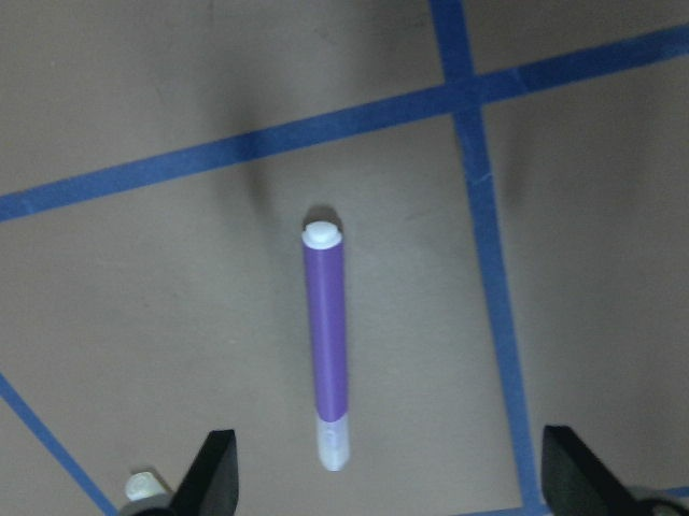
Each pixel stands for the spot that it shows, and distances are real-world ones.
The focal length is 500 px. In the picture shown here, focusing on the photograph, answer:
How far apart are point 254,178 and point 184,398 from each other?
0.391ft

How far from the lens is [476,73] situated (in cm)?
15.1

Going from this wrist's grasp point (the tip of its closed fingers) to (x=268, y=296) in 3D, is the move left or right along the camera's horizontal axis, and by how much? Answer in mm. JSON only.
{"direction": "left", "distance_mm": 44}

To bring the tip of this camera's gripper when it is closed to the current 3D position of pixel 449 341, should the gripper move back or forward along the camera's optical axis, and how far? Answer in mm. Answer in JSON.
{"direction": "forward", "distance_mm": 46}

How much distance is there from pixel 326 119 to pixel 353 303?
0.07 metres

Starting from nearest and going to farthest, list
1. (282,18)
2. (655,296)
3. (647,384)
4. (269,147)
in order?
(282,18) < (269,147) < (655,296) < (647,384)

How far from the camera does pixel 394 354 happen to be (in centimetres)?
21.1

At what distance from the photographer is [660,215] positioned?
0.564ft

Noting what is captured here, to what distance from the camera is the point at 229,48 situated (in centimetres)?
15.2

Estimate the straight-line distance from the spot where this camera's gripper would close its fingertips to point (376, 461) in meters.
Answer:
0.10

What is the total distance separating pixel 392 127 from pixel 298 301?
79 mm

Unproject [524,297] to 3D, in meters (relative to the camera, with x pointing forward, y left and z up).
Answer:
(0.193, -0.069, -0.014)

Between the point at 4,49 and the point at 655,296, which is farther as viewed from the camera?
the point at 655,296

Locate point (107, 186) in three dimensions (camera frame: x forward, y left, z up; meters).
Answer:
(0.178, 0.086, 0.026)

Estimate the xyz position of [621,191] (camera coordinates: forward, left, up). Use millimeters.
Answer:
(168, -93, 23)

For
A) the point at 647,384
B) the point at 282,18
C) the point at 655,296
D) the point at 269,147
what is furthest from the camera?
the point at 647,384

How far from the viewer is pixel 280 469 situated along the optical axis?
0.26 metres

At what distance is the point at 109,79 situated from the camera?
0.16m

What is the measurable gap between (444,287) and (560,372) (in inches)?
2.65

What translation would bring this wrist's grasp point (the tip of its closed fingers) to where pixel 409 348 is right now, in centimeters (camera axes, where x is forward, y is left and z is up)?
(4.9, -1.4, 2.0)

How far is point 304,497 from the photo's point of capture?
269mm

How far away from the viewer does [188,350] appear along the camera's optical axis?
0.22 m

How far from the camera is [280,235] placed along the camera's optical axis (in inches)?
7.27

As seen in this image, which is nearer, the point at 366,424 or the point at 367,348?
the point at 367,348

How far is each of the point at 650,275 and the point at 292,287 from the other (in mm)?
135

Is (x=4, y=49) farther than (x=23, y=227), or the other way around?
(x=23, y=227)

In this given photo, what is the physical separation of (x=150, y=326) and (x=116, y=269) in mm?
29
